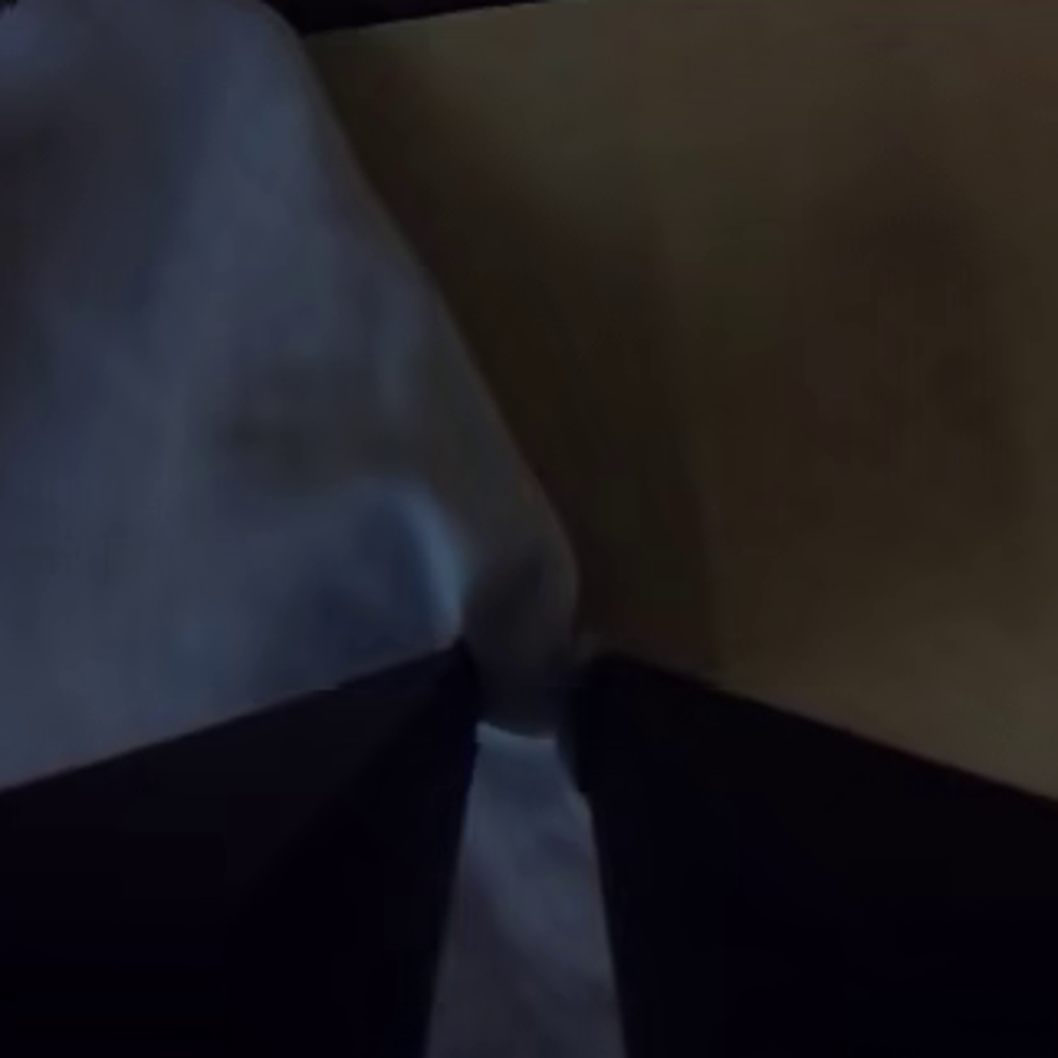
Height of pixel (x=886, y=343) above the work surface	0.0 centimeters
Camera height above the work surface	12.3 centimeters
